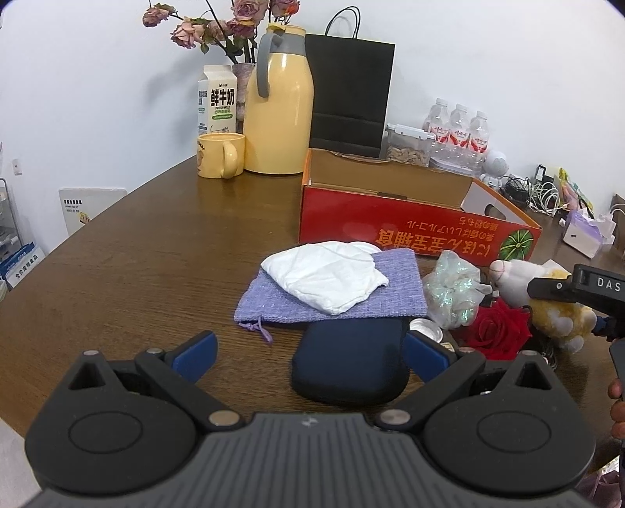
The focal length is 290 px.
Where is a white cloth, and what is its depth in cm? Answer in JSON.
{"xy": [328, 273], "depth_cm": 22.3}
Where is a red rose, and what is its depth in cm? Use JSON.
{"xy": [498, 330], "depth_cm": 17.8}
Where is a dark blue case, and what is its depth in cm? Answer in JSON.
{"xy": [351, 356], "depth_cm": 16.8}
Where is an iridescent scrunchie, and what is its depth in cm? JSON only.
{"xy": [455, 289], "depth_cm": 21.2}
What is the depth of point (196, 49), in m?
0.622
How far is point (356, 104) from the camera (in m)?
0.596
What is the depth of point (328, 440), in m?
0.052
